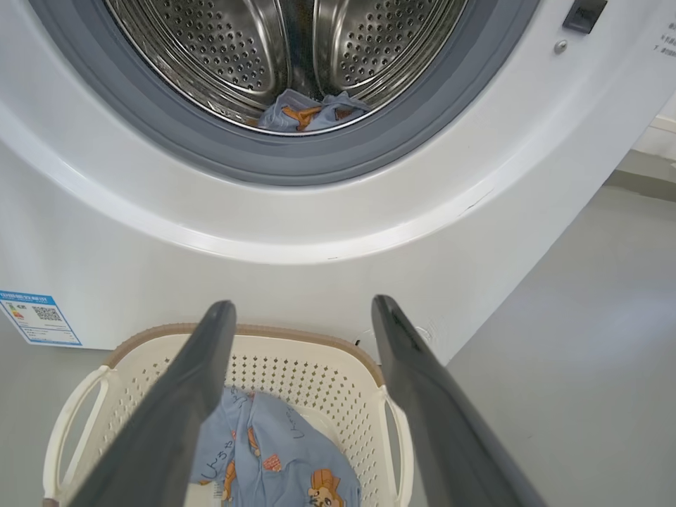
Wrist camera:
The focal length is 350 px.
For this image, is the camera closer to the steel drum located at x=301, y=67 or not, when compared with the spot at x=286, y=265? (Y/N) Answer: N
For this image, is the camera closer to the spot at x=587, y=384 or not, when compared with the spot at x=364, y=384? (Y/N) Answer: N
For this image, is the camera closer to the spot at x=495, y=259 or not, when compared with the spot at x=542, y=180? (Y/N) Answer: N
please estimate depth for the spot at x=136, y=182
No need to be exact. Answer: 276 millimeters
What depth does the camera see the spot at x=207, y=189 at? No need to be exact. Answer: 291 millimeters
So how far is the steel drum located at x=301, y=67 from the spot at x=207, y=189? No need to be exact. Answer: 328 millimeters
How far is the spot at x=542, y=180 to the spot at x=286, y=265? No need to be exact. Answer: 236 millimeters
